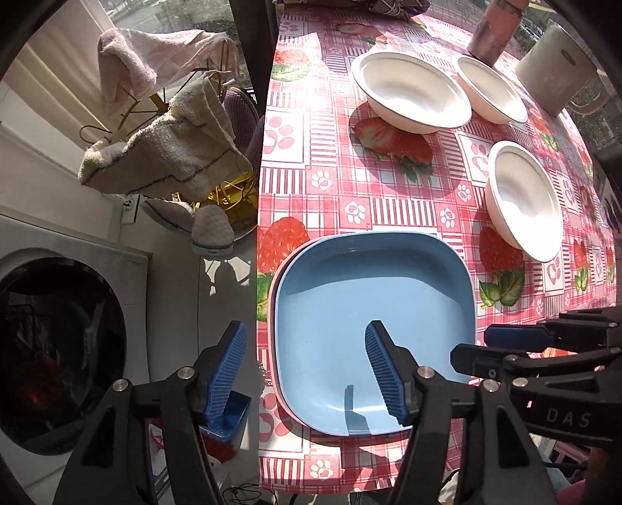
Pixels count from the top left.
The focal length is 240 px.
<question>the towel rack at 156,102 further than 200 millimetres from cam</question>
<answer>Yes.</answer>
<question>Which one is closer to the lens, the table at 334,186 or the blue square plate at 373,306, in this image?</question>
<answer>The blue square plate.</answer>
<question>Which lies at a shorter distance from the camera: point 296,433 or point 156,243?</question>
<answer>Point 296,433.</answer>
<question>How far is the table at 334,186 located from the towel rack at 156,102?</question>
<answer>Approximately 435 millimetres.</answer>
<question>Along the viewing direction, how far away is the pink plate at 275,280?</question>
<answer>Approximately 166 millimetres.</answer>
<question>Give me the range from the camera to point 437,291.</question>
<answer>Approximately 177 millimetres.</answer>
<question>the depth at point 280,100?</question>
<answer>Approximately 227 millimetres.</answer>
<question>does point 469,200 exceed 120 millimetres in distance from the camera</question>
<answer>Yes.</answer>
